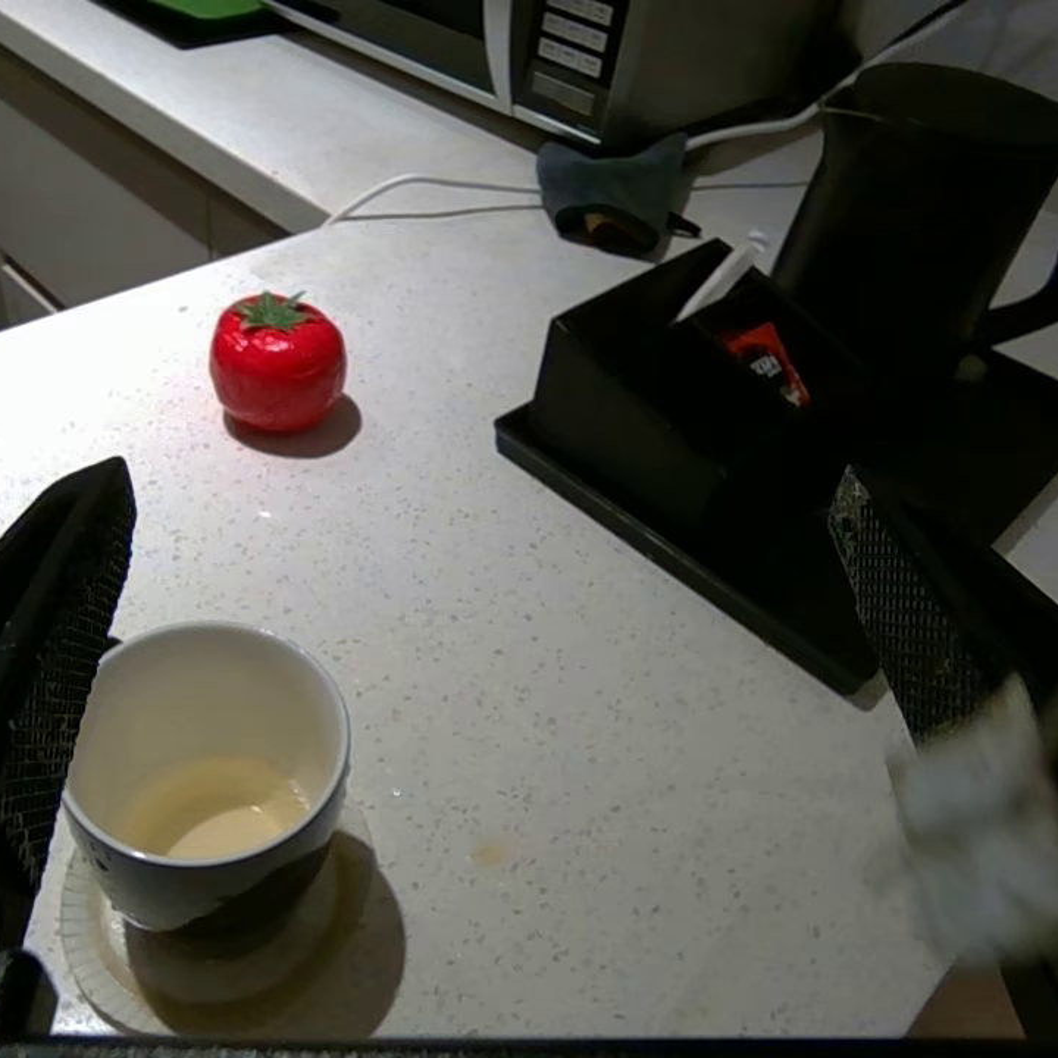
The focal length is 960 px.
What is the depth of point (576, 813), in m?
0.401
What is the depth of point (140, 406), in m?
0.565
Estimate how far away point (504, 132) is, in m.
0.904
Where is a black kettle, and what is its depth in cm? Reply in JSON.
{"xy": [951, 144], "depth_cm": 49.8}
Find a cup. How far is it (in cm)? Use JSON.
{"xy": [212, 751], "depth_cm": 36.3}
